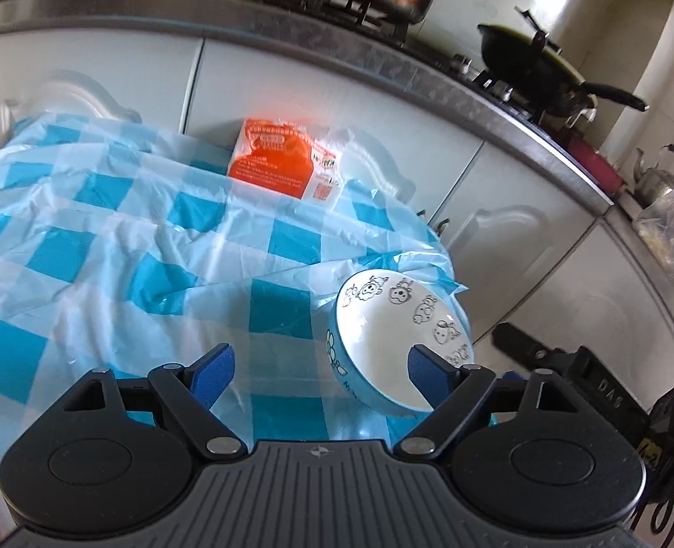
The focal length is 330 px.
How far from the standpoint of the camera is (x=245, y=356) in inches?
8.42

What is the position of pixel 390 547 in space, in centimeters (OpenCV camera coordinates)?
(0.8, 4.1, 3.6)

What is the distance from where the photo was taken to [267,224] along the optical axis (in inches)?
12.40

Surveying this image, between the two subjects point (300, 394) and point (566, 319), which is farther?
point (566, 319)

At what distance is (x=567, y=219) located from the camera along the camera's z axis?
1.637 ft

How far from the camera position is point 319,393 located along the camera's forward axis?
0.22 metres

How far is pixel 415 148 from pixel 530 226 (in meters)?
0.28

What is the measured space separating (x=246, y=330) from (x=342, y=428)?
0.10 metres

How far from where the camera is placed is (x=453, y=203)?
1.542 feet

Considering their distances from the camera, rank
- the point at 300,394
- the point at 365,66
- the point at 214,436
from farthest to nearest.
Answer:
1. the point at 365,66
2. the point at 300,394
3. the point at 214,436

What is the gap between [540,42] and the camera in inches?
16.22

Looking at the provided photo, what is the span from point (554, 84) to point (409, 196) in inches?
15.88

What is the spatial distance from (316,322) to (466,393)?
0.19 meters

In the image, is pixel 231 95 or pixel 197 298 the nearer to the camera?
pixel 197 298

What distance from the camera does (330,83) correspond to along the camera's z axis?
33.7cm

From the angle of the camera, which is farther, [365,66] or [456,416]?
[365,66]

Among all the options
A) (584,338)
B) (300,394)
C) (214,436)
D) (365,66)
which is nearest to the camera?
(214,436)

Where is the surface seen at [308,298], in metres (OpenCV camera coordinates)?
(-0.024, 0.021, 0.273)

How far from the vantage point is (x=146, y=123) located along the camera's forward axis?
0.34m

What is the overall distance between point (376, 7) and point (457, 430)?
0.56 metres

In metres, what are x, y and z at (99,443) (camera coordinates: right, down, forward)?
(-0.050, 0.036, 0.049)

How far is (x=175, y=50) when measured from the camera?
0.928ft

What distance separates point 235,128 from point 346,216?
0.18m
